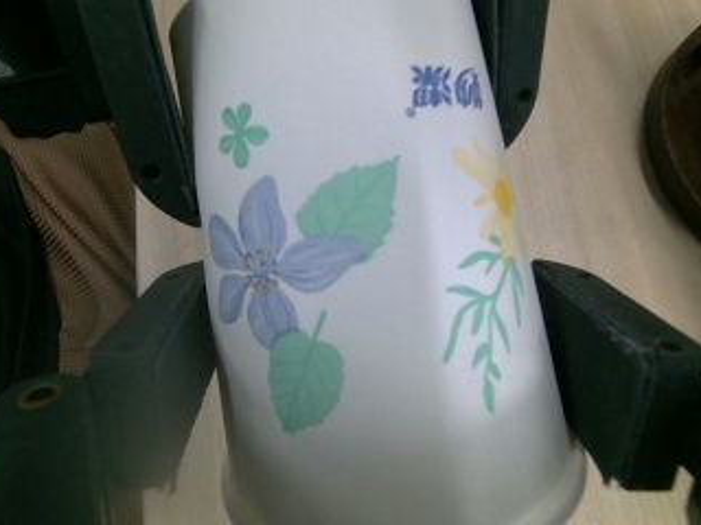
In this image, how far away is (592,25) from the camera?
18.3cm

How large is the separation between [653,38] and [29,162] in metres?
0.300

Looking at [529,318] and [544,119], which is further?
[544,119]

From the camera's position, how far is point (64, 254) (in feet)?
0.785

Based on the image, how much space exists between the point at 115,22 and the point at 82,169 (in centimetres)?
22.9

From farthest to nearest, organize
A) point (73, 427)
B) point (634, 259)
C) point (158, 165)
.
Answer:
point (634, 259) > point (158, 165) > point (73, 427)

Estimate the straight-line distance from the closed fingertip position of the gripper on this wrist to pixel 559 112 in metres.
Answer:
0.112

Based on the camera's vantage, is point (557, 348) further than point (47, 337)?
No

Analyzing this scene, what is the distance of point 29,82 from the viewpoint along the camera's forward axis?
0.351 metres

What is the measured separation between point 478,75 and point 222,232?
4.0cm

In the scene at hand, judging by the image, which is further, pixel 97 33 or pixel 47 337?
pixel 47 337

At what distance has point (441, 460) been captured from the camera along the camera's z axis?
55 millimetres

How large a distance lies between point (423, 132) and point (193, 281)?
47mm

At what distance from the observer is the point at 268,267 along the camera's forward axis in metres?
0.059

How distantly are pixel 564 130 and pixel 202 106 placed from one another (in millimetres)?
147

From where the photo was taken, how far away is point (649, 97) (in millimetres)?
172

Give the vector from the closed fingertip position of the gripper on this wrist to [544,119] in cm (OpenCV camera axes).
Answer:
(6.6, -5.8, 6.1)

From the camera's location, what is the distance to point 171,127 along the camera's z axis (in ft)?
0.227

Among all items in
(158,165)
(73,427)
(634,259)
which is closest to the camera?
(73,427)

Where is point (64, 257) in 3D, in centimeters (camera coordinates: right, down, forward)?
(-14.8, -0.3, 23.9)

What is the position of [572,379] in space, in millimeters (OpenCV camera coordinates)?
(33, 17, 72)

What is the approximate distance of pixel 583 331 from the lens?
7.1cm

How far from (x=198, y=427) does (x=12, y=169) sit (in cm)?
20.1

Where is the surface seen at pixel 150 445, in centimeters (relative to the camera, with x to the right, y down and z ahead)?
(-2.6, 2.3, 5.9)

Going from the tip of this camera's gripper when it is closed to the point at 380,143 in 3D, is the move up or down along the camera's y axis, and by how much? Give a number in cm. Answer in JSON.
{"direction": "up", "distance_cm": 2.0}

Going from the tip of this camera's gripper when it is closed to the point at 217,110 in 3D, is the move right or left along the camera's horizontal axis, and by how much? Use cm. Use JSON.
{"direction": "left", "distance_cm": 2.1}

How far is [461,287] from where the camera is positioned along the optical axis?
0.057m
